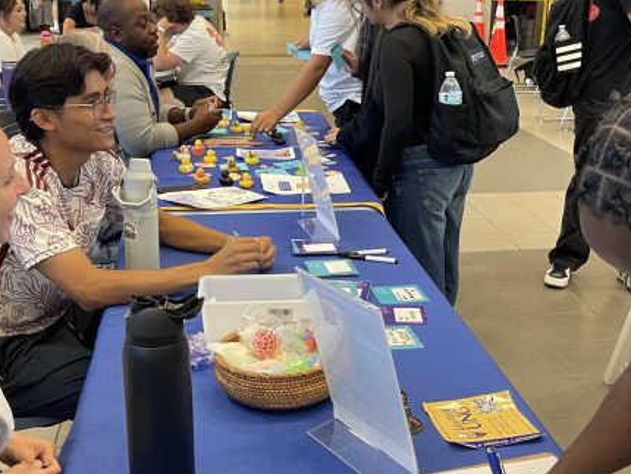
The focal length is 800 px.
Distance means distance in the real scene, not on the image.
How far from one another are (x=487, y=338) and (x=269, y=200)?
122 cm

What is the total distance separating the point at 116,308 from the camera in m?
1.78

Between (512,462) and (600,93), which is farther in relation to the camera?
(600,93)

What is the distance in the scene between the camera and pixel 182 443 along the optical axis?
3.62 feet

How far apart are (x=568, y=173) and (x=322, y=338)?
4940mm

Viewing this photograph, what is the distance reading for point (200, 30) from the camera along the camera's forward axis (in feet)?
15.7

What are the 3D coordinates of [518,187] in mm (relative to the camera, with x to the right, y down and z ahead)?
(1390, -340, 5523)

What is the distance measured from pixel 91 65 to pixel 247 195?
77 centimetres

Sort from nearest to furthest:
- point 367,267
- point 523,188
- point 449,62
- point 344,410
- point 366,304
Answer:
point 366,304 → point 344,410 → point 367,267 → point 449,62 → point 523,188

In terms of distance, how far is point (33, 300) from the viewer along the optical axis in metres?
1.93

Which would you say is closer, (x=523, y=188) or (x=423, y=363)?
(x=423, y=363)

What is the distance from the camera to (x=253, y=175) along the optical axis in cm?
292

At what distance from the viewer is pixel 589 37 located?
345cm

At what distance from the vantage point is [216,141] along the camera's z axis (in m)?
3.47

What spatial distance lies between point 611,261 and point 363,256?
1183mm

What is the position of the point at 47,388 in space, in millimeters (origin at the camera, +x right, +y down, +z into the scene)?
(-617, 348, 1840)

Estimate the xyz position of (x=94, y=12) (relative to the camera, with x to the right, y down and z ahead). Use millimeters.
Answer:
(-1871, -1899, 6901)

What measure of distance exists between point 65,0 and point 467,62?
864cm

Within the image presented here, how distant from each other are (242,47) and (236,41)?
2.72ft

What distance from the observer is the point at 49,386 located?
72.5 inches

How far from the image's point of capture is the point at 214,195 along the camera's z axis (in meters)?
2.64

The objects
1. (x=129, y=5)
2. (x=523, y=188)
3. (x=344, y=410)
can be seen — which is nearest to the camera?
(x=344, y=410)
